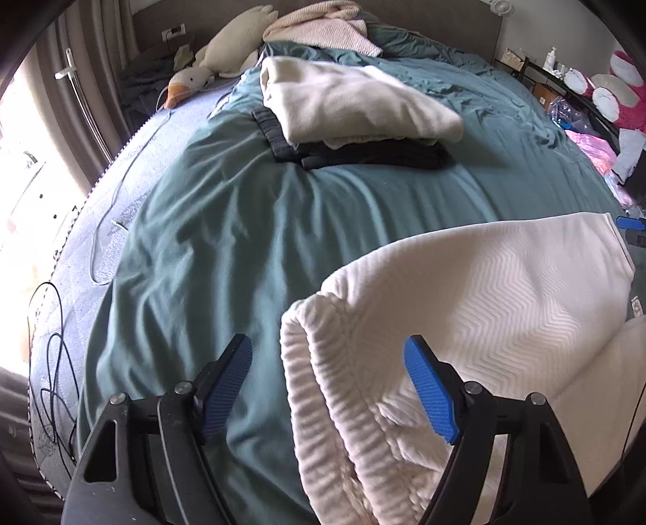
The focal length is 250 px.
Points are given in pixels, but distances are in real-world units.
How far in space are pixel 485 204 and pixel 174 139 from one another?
72.5cm

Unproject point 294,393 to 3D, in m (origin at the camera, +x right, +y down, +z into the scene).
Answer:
(-0.020, 0.078, 0.143)

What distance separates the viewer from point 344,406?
0.462ft

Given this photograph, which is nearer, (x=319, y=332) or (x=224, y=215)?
(x=319, y=332)

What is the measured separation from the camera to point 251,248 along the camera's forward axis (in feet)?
0.690

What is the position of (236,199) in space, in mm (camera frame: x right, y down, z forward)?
(-91, -72, 233)

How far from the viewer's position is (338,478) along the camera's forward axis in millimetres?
116

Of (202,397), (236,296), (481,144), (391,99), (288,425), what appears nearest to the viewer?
(202,397)

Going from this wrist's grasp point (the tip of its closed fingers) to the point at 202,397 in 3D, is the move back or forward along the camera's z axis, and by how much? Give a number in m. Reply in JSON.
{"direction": "back", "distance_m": 0.065}

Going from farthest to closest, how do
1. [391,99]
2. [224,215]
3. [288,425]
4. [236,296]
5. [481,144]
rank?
[481,144] → [391,99] → [224,215] → [236,296] → [288,425]

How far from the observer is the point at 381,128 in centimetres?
27.3

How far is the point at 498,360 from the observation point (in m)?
0.173

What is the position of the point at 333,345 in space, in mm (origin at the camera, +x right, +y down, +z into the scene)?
(5, 47, 149)

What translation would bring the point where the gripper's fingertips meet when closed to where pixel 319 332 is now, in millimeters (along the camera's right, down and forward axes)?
(-4, 2, 14)

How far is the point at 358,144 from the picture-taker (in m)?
0.301

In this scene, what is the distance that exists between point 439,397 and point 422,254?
0.136m

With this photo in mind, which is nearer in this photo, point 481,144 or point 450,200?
point 450,200

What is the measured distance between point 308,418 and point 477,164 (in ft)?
1.464

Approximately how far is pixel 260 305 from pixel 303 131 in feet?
0.646

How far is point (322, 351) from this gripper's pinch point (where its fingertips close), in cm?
2.1

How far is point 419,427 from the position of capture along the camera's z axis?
143mm

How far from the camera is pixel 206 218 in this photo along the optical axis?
8.49 inches

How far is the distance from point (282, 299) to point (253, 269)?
3.9cm

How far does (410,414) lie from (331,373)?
67 millimetres

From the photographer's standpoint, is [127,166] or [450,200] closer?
[450,200]

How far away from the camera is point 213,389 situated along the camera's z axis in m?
0.072

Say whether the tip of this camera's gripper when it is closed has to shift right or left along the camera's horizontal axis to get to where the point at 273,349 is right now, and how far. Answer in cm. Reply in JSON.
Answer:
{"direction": "left", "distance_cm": 3.7}
